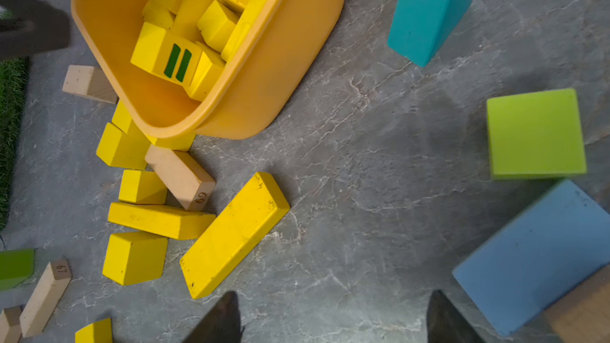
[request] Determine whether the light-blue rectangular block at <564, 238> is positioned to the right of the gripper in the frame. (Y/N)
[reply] Y.
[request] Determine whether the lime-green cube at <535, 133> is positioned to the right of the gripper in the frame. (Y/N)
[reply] Y.
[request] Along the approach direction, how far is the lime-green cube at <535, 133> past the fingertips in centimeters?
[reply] ~4.0 cm.
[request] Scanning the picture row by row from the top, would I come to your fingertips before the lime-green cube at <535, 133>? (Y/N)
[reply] N.
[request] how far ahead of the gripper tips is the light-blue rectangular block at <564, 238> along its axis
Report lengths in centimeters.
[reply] ~2.5 cm.
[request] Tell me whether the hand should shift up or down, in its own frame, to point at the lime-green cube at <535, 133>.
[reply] Up.
